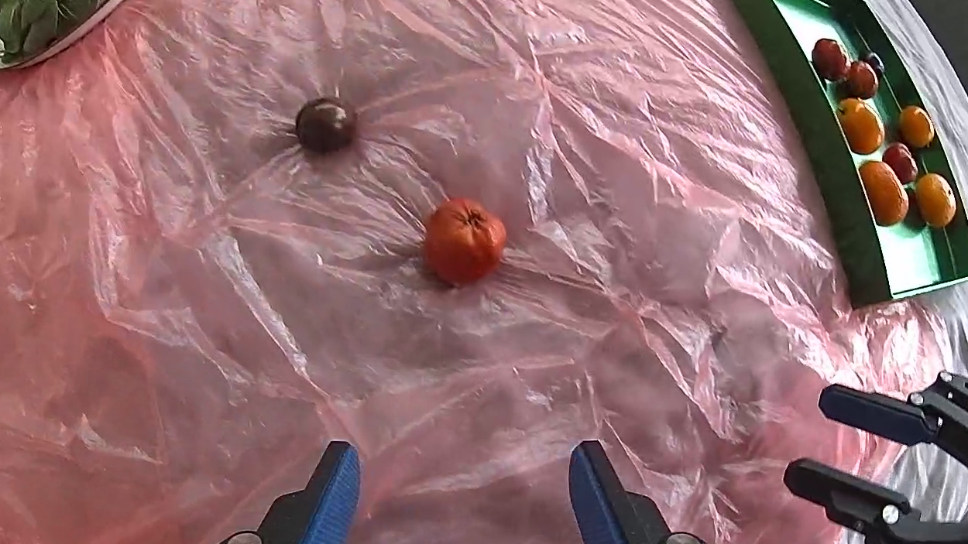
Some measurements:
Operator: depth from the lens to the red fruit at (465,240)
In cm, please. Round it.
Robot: ~17cm
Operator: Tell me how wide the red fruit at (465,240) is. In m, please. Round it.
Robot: ~0.03m
